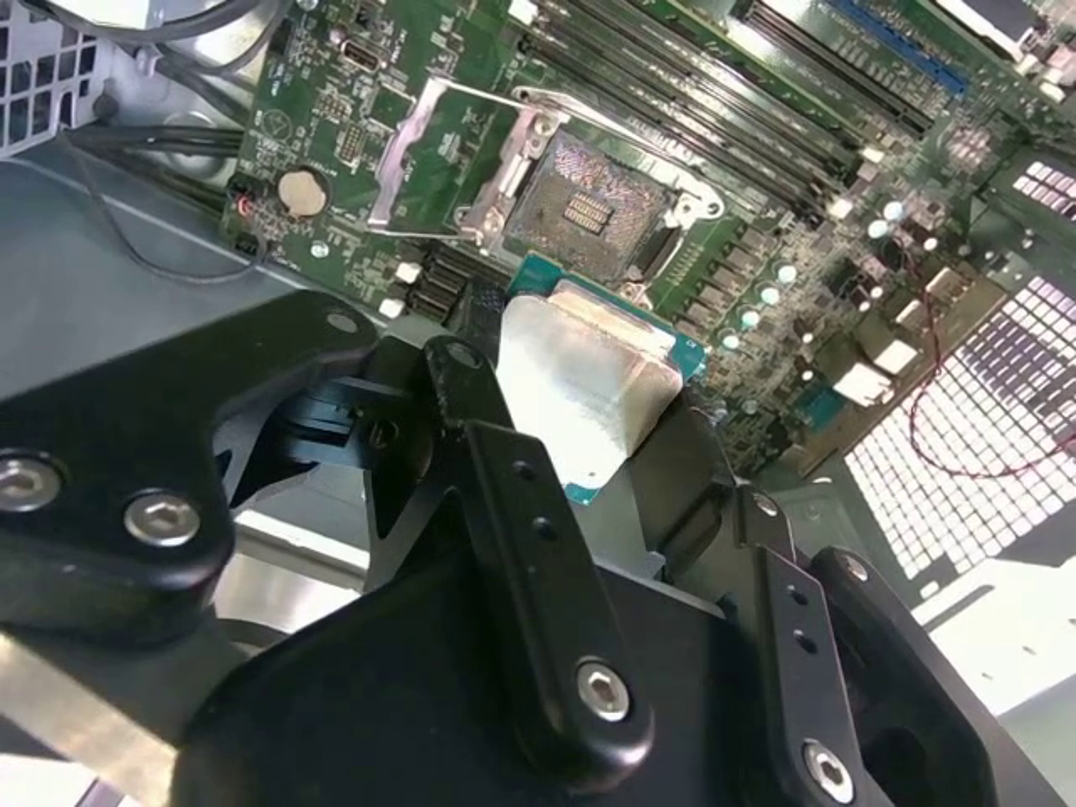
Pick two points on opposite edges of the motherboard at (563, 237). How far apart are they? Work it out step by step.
Physical size ≈ 34.6 cm
Endpoints: (229, 237), (1046, 237)
Size in the image = 1046 - 229 = 817 px
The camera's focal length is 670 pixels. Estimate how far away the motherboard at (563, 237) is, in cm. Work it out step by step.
Depth = focal length × physical size / size in the image = 670 × 34.6 / 817 = 28.4 cm
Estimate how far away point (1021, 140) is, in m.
0.271
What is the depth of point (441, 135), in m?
0.276
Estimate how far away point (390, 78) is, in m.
0.263
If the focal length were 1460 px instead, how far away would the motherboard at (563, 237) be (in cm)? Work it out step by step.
Depth = focal length × physical size / size in the image = 1460 × 34.6 / 817 = 61.8 cm
